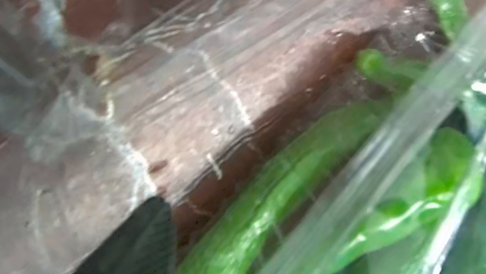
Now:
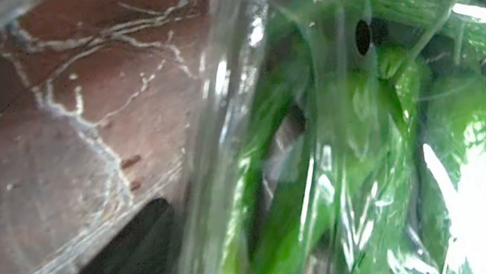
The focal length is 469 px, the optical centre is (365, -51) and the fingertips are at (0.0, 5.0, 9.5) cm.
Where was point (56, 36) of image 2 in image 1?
[91, 40]
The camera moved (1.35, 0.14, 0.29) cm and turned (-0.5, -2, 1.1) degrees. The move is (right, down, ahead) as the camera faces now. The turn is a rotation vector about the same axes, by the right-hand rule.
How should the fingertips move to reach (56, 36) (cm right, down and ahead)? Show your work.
Match in image 1: (91, 40)
Lens distortion: small
Corrected for the turn = (91, 40) rotated by (0.5, 2, -1.1) degrees = (115, 39)
Parallax in x = 115 - 56 = 59 px
Pixels from centre = 115 - 365 = -250 px
Depth = (focal length * move right - pixels from centre * move ahead) / parallax = (469 * 1.35 - (-250) * 0.29) / 59 = (633.15 - (-72.5)) / 59 = 705.65 / 59 = 12.0 cm
Right of the camera = (x - centre x) * depth / focal length = (56 - 365) * 12.0 / 469 = -7.9 cm
Down from the camera = (y - centre y) * depth / focal length = (36 - (-51)) * 12.0 / 469 = 2.2 cm
Offset = (right, down, depth) - fingertips = (-7.9, 2.2, 12.0) - (0.0, 5.0, 9.5) = (-7.9, -2.8, 2.5) cm
Is that point where the fingertips would close? no
